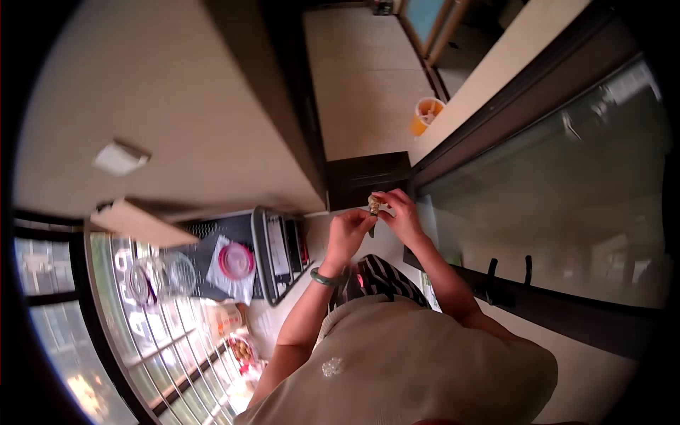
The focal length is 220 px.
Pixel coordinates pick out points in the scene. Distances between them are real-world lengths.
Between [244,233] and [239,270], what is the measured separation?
0.130 metres

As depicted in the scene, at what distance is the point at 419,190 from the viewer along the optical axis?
149.5 centimetres

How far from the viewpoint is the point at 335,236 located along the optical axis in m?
0.391

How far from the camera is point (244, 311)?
134.7 centimetres

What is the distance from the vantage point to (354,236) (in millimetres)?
393

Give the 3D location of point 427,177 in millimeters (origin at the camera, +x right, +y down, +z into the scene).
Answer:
(466, -158, 1199)

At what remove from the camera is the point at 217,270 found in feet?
2.190

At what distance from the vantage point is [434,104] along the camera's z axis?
130.6 cm

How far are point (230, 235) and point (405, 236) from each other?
58.3 centimetres

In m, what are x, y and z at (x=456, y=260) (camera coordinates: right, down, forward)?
(0.713, 0.363, 1.258)

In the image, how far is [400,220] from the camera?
0.445m

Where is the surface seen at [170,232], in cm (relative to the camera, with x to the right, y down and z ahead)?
(-70.1, 11.1, 65.6)

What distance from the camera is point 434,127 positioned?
108.0 cm

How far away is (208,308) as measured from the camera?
3.357 feet
